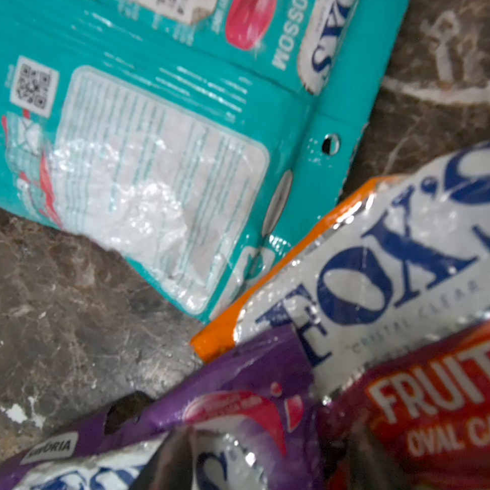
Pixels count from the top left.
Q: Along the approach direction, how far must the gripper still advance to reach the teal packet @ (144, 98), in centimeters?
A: 3.7
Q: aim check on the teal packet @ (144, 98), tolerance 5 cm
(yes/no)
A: No
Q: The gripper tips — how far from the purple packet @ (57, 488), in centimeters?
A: 7.3
